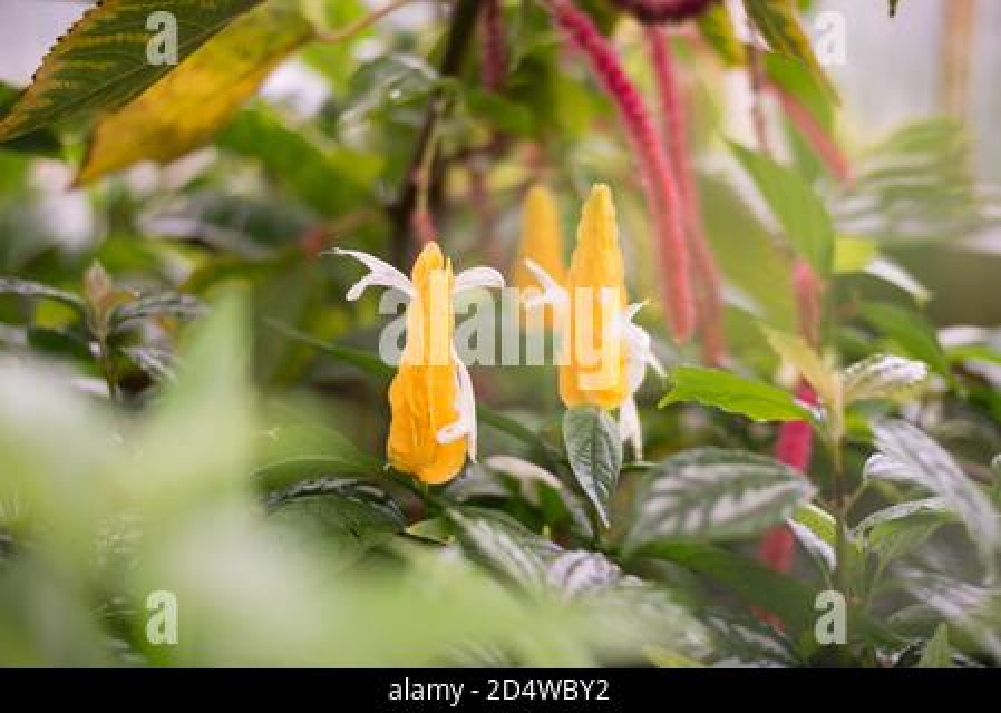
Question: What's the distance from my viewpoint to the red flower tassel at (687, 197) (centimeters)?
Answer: 100.7 centimeters.

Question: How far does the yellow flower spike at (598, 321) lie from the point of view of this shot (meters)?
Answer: 0.784 meters.

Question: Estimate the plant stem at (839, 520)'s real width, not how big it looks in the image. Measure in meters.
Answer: 0.005 meters.

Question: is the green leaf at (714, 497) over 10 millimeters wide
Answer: Yep.

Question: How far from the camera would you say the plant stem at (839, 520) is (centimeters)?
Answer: 72.3 centimeters.

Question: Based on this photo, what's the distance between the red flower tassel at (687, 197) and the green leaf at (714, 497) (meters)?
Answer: 0.373 meters.

